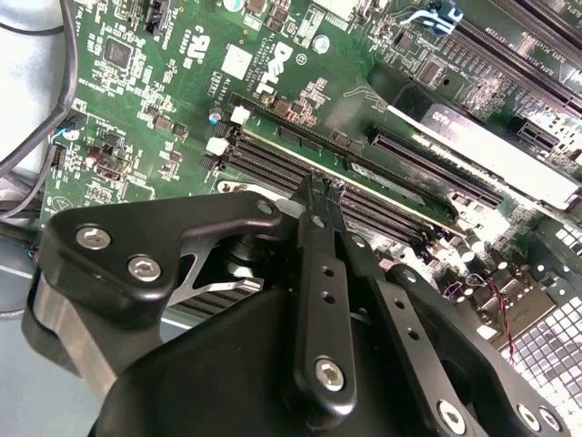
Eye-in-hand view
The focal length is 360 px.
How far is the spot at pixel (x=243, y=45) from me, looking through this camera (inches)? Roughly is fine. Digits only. 7
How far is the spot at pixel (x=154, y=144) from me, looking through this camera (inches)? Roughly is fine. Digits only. 8
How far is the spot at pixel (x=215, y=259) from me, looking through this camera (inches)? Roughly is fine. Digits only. 4
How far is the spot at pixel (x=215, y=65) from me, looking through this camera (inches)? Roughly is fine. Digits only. 7
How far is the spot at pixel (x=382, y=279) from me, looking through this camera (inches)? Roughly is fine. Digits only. 4
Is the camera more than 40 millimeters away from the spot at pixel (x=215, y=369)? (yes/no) Yes
